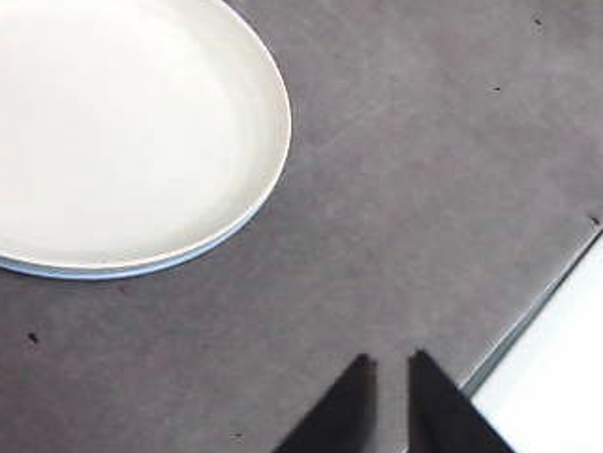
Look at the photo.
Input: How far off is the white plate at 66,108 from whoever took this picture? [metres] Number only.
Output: 0.453
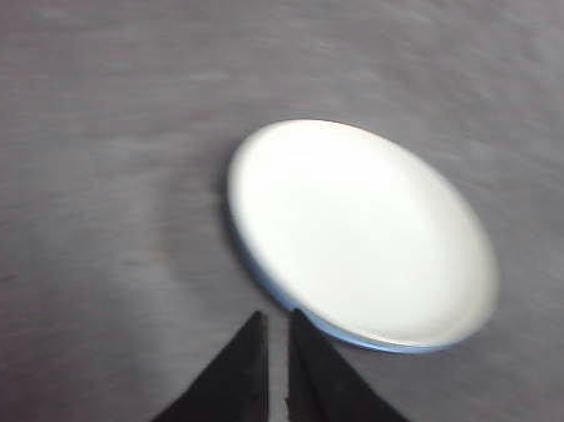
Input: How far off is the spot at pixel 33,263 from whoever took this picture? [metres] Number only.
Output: 0.358
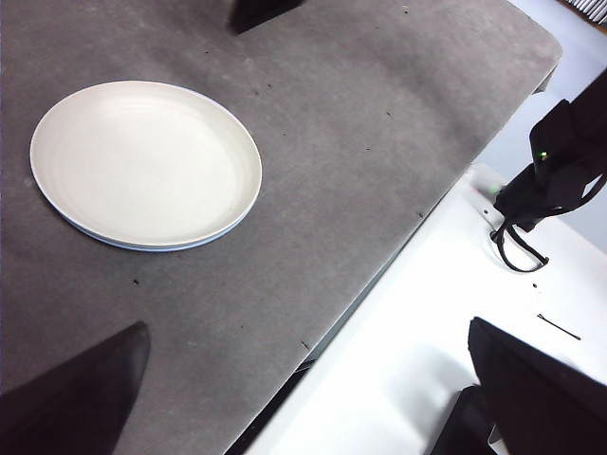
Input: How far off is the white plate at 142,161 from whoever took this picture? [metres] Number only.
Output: 0.433
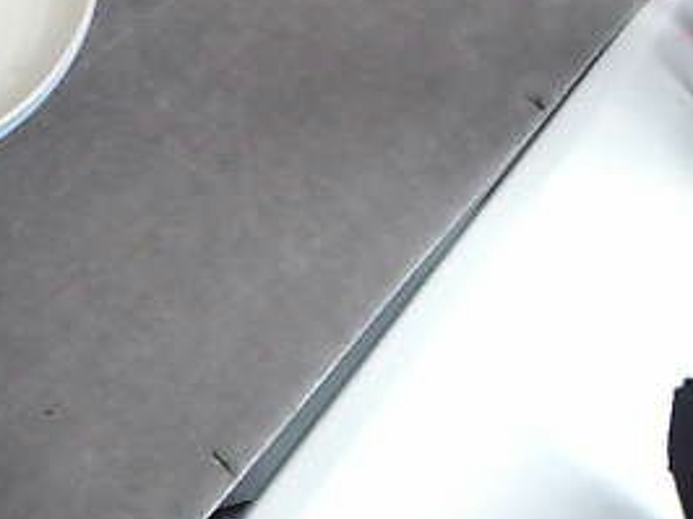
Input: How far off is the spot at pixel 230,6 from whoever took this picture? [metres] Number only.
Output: 0.480
